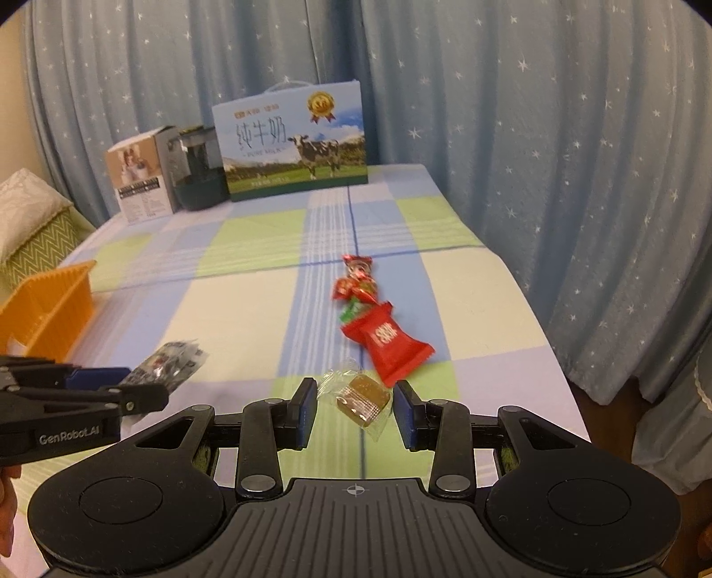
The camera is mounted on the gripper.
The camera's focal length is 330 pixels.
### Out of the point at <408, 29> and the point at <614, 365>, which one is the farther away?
point at <614, 365>

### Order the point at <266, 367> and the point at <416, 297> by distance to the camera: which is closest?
point at <266, 367>

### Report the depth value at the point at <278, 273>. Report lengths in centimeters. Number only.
39.7

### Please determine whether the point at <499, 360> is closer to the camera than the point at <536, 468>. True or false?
false

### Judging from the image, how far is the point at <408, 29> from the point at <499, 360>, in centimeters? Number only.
71.5

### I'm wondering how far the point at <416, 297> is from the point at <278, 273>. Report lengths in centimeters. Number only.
16.8

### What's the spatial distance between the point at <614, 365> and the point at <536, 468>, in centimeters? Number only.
116.9

